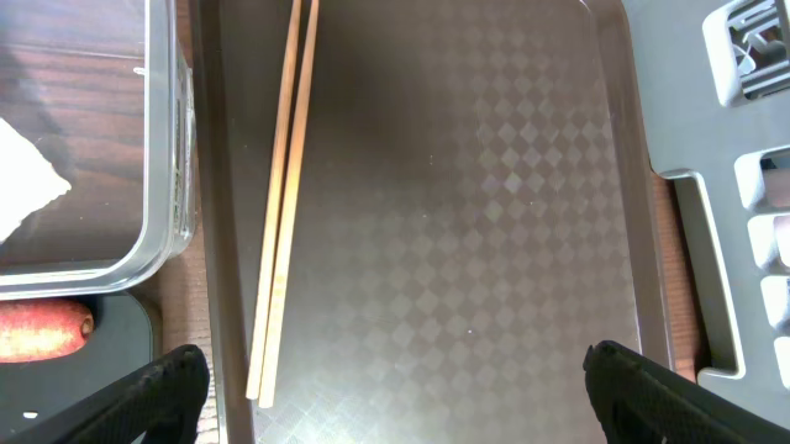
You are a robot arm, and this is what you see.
**Question:** Looking at this wrist camera image, in which direction, left or right, would the carrot at column 45, row 324 have to be shifted to sit in line with the gripper?
**Answer:** Right

**Question:** Does steering the gripper right carry it away from the white tissue at column 33, row 185? (Y/N)
**Answer:** Y

